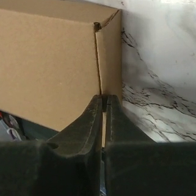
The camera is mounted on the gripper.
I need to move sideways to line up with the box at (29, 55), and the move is 5.0cm left.
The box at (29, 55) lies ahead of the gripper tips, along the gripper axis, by 2.6cm.
